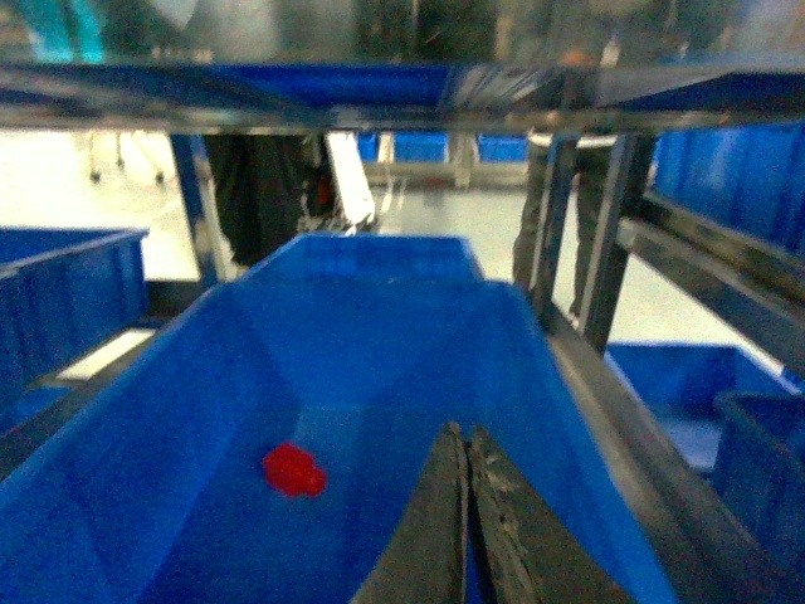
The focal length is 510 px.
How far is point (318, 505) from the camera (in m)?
0.48
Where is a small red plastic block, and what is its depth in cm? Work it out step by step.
Position in the image: (292, 471)
Edge pixels: (264, 457), (324, 487)
Apparent span = sqrt((324 - 264)^2 + (487 - 457)^2) = 67 px
Physical span: about 6.6 cm
Distance = focal length * physical span / apparent span = 510 * 6.6 / 67 = 50.2 cm
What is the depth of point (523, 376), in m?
0.44
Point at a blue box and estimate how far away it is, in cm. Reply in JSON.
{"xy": [71, 283], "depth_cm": 80.4}
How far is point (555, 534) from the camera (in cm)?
7.1
